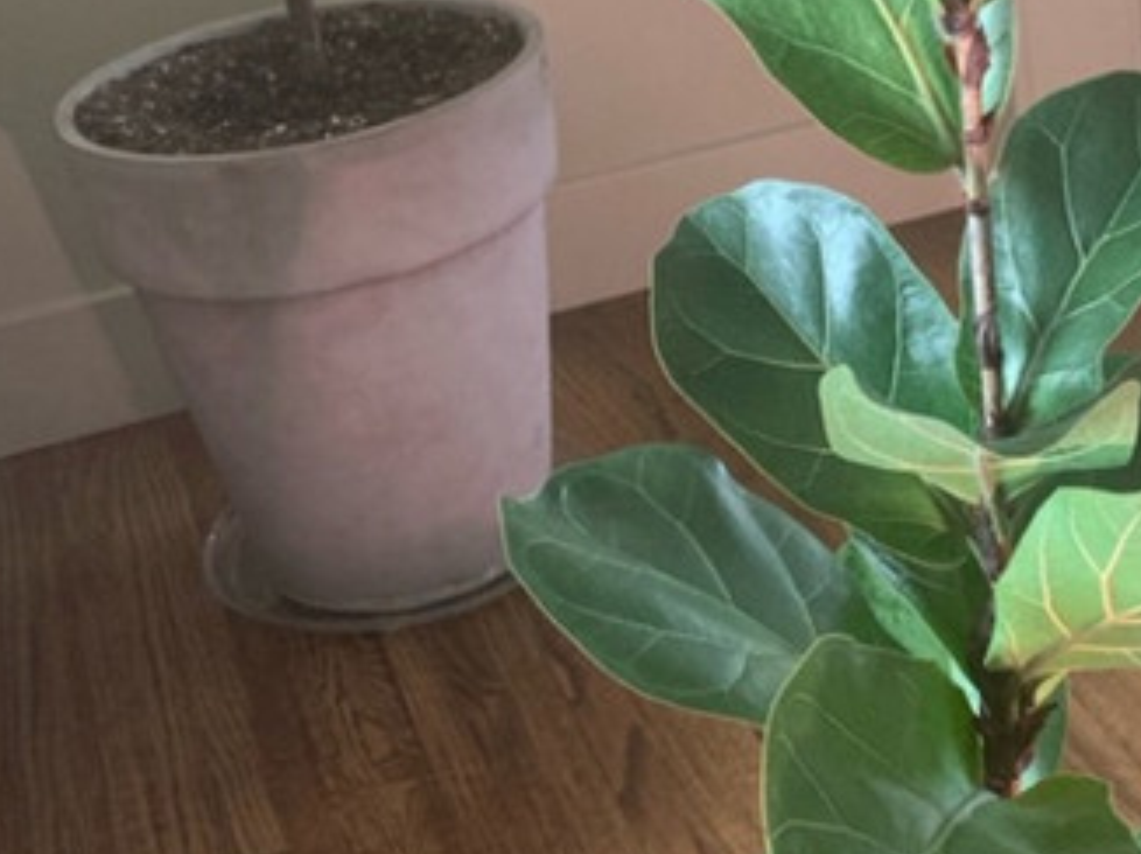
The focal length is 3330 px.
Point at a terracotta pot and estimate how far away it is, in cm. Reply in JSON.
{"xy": [351, 330], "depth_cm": 240.0}
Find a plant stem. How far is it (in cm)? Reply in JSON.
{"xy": [1006, 771], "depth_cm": 122.4}
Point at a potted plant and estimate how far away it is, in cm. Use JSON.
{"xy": [953, 460], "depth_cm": 110.6}
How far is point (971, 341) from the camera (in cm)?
121.0
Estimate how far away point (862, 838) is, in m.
1.120
